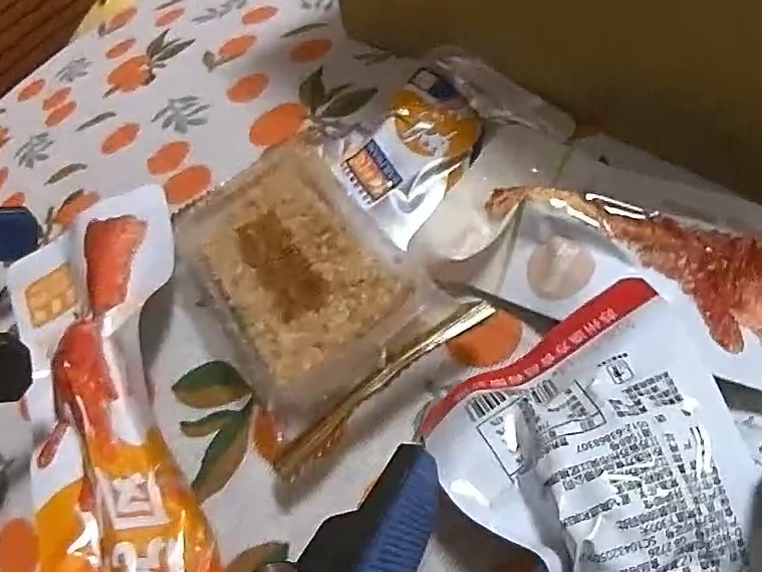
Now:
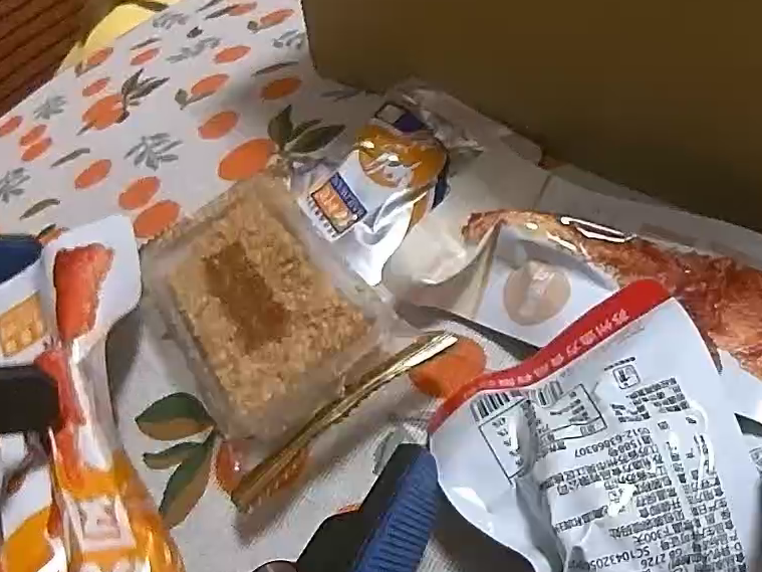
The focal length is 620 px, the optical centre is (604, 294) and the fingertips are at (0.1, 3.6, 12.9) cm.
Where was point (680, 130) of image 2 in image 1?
[707, 107]
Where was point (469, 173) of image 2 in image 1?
[493, 144]
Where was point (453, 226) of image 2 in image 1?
[477, 202]
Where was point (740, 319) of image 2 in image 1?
[760, 296]
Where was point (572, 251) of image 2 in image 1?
[596, 227]
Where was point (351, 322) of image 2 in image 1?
[390, 292]
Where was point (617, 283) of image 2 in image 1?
[637, 261]
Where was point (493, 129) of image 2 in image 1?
[526, 99]
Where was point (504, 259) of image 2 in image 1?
[528, 235]
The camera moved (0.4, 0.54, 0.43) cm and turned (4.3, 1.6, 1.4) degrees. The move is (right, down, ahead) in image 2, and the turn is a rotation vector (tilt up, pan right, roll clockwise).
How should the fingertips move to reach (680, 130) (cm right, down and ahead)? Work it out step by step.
In image 1: (707, 107)
Lens distortion: too large to triangulate
Estimated depth ≈ 18.4 cm
Right of the camera = (x − centre x) × depth / focal length = (680 − 604) × 18.4 / 620 = 2.3 cm
Down from the camera = (y − centre y) × depth / focal length = (130 − 294) × 18.4 / 620 = -4.9 cm
From the fingertips = (right, down, depth) − fingertips = (2.3, -4.9, 18.4) − (0.1, 3.6, 12.9) = (2.2, -8.5, 5.5) cm
If I closed now, would that point be between the fingertips? no
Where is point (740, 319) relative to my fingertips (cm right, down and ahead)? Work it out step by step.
In image 1: (760, 296)
Lens distortion: small
With the camera's turn undone = (760, 296) rotated by (-4.3, -1.6, -1.4) degrees = (743, 339)
Shift in y = 339 − 319 = 20 px
Pixels from centre = 339 − 294 = 45 px
Depth = (focal length × move down − pixels from centre × move ahead) / shift = (620 × 0.54 − 45 × 0.43) / 20 = (334.8 − 19.35) / 20 = 315.45 / 20 = 15.8 cm
Right of the camera = (x − centre x) × depth / focal length = (740 − 604) × 15.8 / 620 = 3.5 cm
Down from the camera = (y − centre y) × depth / focal length = (319 − 294) × 15.8 / 620 = 0.6 cm
From the fingertips = (right, down, depth) − fingertips = (3.5, 0.6, 15.8) − (0.1, 3.6, 12.9) = (3.4, -3.0, 2.9) cm
If I closed now, would that point be between the fingertips? no
